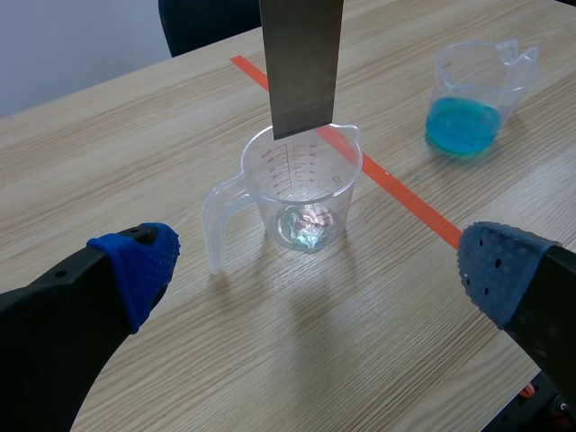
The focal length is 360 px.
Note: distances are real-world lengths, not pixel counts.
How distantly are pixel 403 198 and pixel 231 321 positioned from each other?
8.06 inches

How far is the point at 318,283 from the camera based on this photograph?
306 millimetres

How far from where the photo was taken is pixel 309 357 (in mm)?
269

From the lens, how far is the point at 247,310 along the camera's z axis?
0.294 metres

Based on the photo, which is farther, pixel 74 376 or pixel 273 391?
pixel 273 391

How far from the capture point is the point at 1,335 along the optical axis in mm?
63

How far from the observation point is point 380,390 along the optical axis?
25.2 cm

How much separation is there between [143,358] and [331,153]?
0.748ft

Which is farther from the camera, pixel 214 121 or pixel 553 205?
pixel 214 121

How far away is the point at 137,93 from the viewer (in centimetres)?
49.4

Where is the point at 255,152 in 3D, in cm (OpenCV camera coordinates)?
(-3.0, -5.9, 29.6)

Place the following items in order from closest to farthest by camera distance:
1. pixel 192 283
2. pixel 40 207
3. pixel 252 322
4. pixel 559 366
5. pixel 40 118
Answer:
1. pixel 559 366
2. pixel 252 322
3. pixel 192 283
4. pixel 40 207
5. pixel 40 118

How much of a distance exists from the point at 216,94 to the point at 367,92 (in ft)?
0.670

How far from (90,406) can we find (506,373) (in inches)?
11.98

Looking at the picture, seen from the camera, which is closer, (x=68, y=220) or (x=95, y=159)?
(x=68, y=220)

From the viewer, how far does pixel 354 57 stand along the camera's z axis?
0.523 meters

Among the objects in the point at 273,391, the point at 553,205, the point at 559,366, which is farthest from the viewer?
the point at 553,205

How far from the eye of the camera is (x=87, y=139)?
0.439 meters

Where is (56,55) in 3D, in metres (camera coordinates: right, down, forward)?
(-0.564, -0.404, 0.839)

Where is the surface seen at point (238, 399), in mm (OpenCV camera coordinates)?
(-38, 127, 254)

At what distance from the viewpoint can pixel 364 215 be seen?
0.346 m

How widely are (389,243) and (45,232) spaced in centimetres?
34.0

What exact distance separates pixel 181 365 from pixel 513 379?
0.245m
